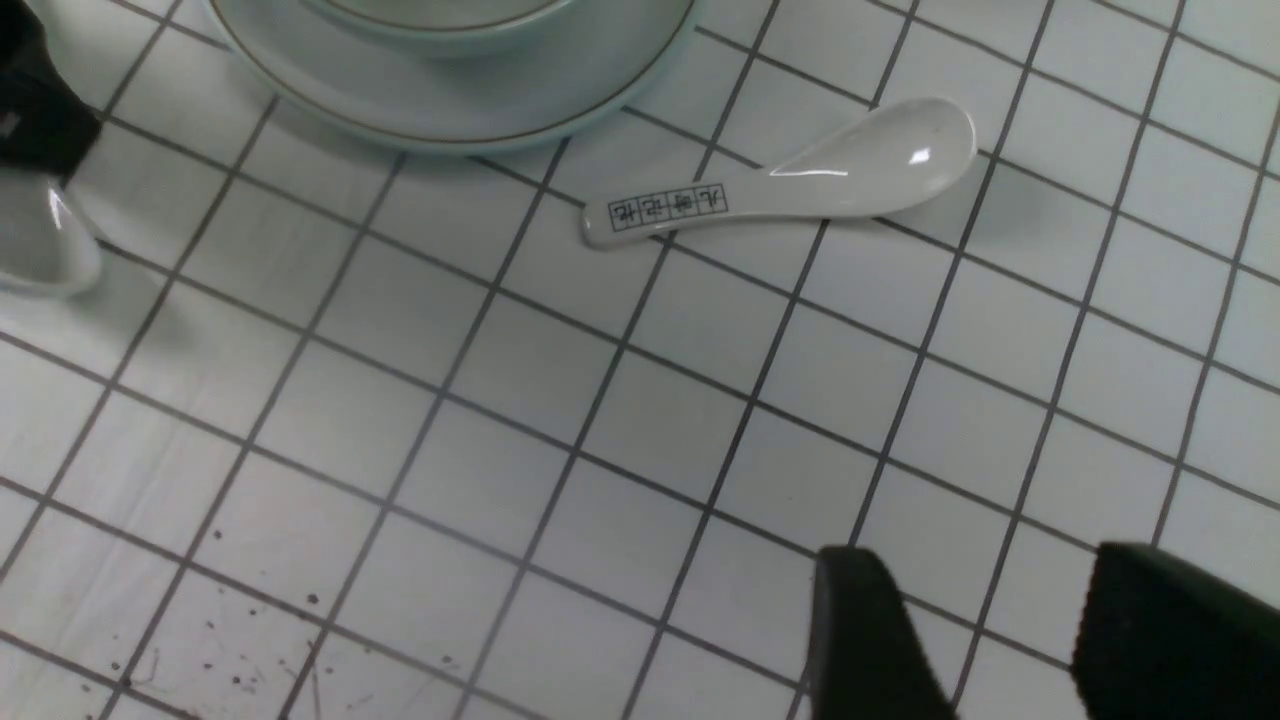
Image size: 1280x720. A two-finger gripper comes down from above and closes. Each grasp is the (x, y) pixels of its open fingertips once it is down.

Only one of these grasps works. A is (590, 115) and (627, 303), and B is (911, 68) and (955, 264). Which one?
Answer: B

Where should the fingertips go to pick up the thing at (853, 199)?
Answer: [[852, 82], [860, 260]]

